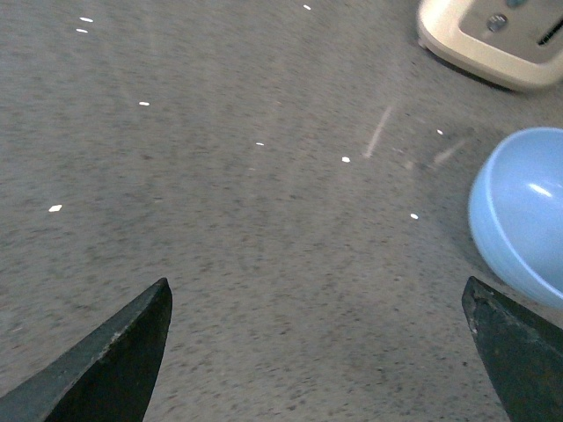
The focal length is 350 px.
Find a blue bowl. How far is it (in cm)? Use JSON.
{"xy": [516, 191], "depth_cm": 29.4}
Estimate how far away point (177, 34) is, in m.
0.33
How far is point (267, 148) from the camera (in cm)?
28.9
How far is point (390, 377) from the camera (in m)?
0.22
